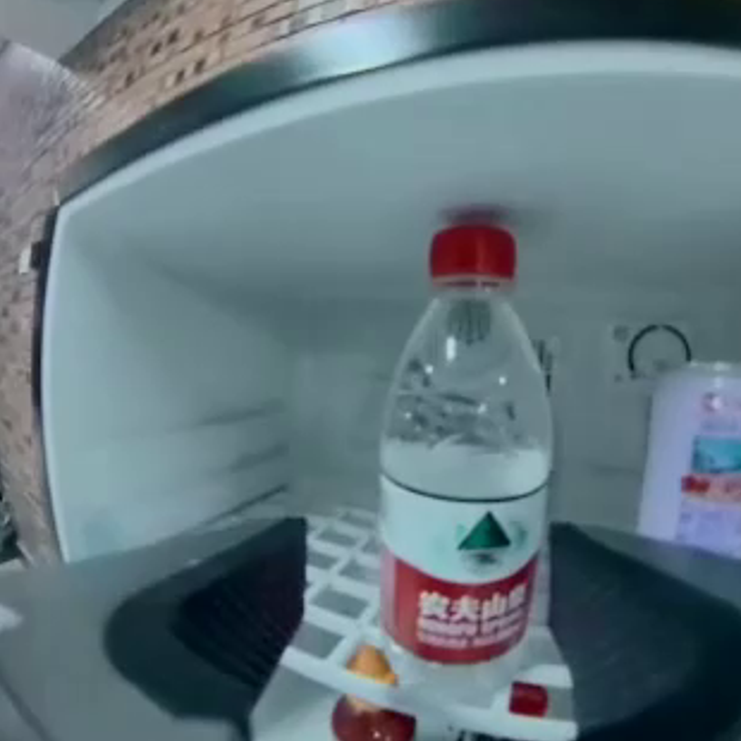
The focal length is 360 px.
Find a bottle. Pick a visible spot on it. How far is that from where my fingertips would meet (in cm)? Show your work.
Where the fingertips would meet: pixel (396, 525), depth ≈ 10.7 cm
Bottle: pixel (469, 407), depth ≈ 10.9 cm
Forward = object depth − fingertip depth = 10.9 − 10.7 = 0.2 cm
Right of the fingertips ≈ 2.2 cm
Down from the fingertips ≈ -3.7 cm
Total distance = √(forward² + right² + down²) = √(0.2² + 2.2² + (-3.7)²) = 4.3 cm
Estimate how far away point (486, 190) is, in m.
0.111
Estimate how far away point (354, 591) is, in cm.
17.6
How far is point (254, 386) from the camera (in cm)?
26.7
